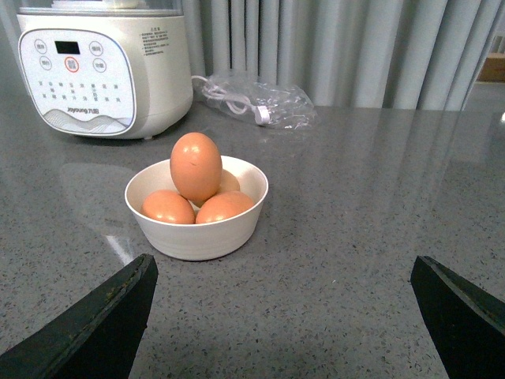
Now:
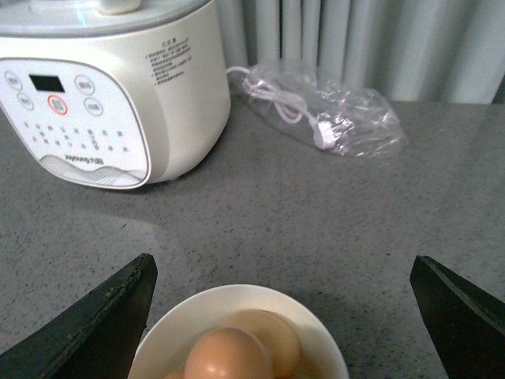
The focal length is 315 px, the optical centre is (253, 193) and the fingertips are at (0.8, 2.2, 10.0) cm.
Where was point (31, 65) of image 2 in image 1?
[58, 34]
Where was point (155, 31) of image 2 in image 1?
[147, 20]
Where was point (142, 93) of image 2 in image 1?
[135, 58]
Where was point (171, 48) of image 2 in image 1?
[156, 33]
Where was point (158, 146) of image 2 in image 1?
[142, 101]
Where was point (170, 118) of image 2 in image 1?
[152, 81]
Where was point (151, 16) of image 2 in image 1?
[144, 10]
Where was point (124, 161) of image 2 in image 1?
[115, 110]
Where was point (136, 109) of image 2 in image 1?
[130, 67]
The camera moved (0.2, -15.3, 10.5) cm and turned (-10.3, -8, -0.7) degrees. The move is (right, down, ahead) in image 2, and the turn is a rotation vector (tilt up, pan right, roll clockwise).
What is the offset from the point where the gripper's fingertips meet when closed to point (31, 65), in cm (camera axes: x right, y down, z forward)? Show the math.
In image 1: (58, 34)
Lens distortion: small
With the camera's turn undone = (58, 34) rotated by (10.3, 8, 0.7) degrees = (99, -31)
Shift in y = -31 − 65 = -96 px
Pixels from centre = -31 − 193 = -224 px
Depth = (focal length × move down − pixels from centre × move ahead) ÷ shift = (315 × (-15.3) − (-224) × 10.5) ÷ (-96) = (-4819.5 − (-2352)) ÷ (-96) = -2467.5 ÷ (-96) = 25.7 cm
Right of the camera ≈ -18.3 cm
Down from the camera ≈ -10.5 cm
From the fingertips = (right, down, depth) − fingertips = (-18.3, -10.5, 25.7) − (0.8, 2.2, 10.0) = (-19.1, -12.7, 15.7) cm
If I closed now, would that point be between the fingertips? no
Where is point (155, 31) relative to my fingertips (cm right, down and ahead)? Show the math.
In image 1: (147, 20)
Lens distortion: small
With the camera's turn undone = (147, 20) rotated by (10.3, 8, 0.7) degrees = (187, -55)
Shift in y = -55 − 31 = -86 px
Pixels from centre = -55 − 193 = -248 px
Depth = (focal length × move down − pixels from centre × move ahead) ÷ shift = (315 × (-15.3) − (-248) × 10.5) ÷ (-86) = (-4819.5 − (-2604)) ÷ (-86) = -2215.5 ÷ (-86) = 25.8 cm
Right of the camera ≈ -8.1 cm
Down from the camera ≈ -13.4 cm
From the fingertips = (right, down, depth) − fingertips = (-8.1, -13.4, 25.8) − (0.8, 2.2, 10.0) = (-8.9, -15.6, 15.8) cm
If I closed now, would that point be between the fingertips? no
